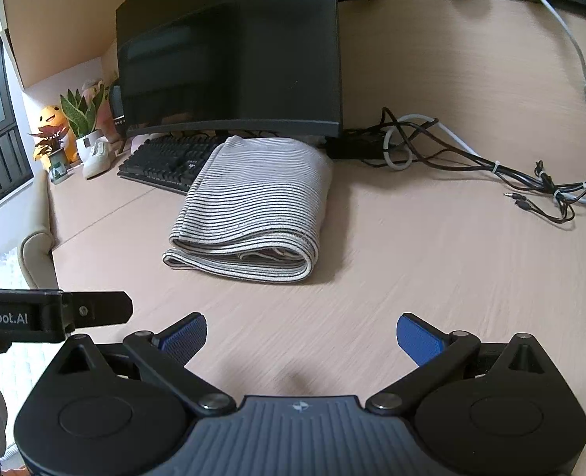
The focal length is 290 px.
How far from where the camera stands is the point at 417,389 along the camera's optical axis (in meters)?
0.058

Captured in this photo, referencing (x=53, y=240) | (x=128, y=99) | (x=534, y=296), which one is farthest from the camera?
(x=128, y=99)

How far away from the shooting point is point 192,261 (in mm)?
287

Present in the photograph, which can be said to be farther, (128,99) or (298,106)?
(128,99)

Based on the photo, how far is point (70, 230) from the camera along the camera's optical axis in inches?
17.51

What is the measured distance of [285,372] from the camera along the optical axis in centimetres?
19.2

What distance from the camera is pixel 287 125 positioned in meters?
0.361

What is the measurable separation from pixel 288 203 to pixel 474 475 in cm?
25.7

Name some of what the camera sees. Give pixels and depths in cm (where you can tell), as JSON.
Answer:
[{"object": "small white shoe", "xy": [97, 159], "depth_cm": 71.8}, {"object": "yellow toy", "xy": [50, 125]}, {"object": "potted plant", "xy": [83, 121], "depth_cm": 88.4}]

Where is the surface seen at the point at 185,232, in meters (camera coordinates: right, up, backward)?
(-0.106, 0.006, -0.275)

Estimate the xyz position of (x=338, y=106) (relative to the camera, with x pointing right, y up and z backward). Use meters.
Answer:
(0.049, 0.146, -0.300)

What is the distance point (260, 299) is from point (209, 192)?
0.423 ft

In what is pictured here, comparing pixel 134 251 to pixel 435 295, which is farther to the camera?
pixel 134 251

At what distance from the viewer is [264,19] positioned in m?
0.302

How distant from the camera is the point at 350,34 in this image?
1.396 ft

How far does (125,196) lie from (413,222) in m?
0.531

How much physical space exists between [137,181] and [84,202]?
149 mm

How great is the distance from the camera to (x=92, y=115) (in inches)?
36.02
